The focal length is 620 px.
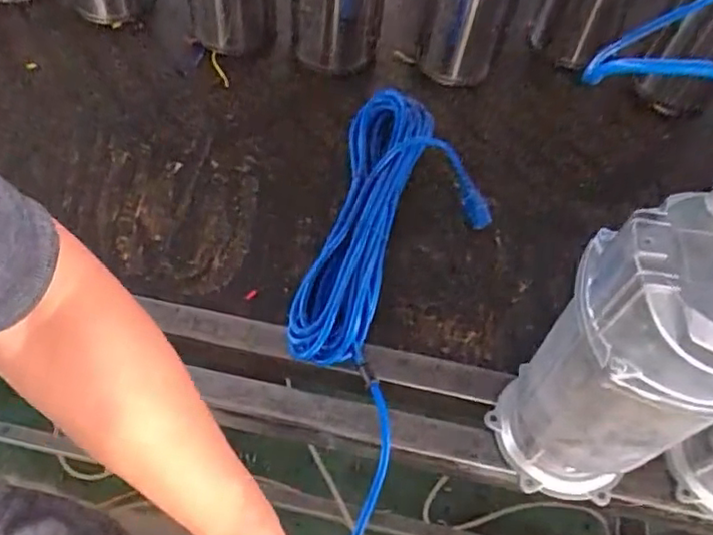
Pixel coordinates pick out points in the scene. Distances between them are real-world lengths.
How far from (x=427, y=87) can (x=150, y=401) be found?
645 mm

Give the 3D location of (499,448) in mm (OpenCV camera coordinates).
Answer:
(136, 175, 597)

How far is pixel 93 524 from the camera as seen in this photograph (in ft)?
1.576

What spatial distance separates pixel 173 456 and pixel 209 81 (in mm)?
633

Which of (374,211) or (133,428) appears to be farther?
(374,211)

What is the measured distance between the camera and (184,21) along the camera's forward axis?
967 millimetres

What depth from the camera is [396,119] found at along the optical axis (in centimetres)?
74.4

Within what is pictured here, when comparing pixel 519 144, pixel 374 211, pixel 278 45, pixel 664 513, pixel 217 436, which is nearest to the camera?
pixel 217 436

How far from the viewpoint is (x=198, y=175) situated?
767 millimetres

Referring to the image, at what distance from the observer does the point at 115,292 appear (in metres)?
0.382

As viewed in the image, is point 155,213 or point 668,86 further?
point 668,86

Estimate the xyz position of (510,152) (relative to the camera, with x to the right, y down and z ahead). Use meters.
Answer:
(0.193, -0.145, 0.803)

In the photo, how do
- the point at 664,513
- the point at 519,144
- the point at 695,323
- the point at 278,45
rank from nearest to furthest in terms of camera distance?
the point at 695,323 < the point at 664,513 < the point at 519,144 < the point at 278,45

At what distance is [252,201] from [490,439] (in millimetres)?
388

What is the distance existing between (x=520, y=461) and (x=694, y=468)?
15.5 cm

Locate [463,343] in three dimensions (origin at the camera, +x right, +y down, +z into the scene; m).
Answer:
(0.111, 0.080, 0.656)

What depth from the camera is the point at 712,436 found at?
53.0 centimetres

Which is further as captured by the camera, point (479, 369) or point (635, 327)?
point (479, 369)

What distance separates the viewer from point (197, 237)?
0.715 m

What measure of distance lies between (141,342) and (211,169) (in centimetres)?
42.2

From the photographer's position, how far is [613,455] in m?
0.477

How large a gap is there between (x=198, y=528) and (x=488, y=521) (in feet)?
3.539

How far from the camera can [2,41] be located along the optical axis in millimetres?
1006
